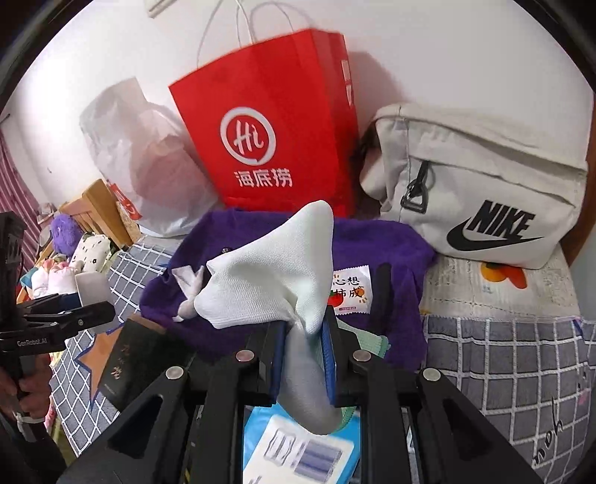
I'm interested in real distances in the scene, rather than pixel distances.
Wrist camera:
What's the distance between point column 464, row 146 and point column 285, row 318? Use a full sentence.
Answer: The estimated distance from point column 285, row 318 to point column 464, row 146 is 24.2 cm.
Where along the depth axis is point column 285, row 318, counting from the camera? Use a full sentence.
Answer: Point column 285, row 318 appears at a camera distance of 10.5 cm.
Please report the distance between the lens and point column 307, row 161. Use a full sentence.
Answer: The camera's distance to point column 307, row 161 comes out to 26.4 cm.
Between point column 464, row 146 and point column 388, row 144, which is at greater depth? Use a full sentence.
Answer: Of the two, point column 464, row 146 and point column 388, row 144, the farther is point column 388, row 144.
